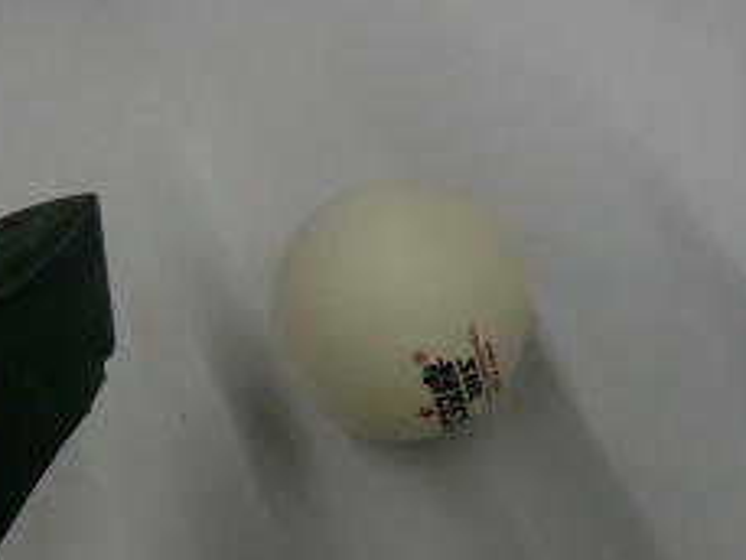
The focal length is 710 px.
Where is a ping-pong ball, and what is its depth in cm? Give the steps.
Location: (399, 310)
Opposite edges: (400, 183), (400, 441)
Span in pixels = 441 − 183 = 258 px
Real span ≈ 3.7 cm
Distance = focal length × real span / span in pixels = 710 × 3.7 / 258 = 10.2 cm
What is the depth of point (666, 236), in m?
0.143
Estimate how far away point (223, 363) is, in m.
0.125
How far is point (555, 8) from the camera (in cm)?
16.9
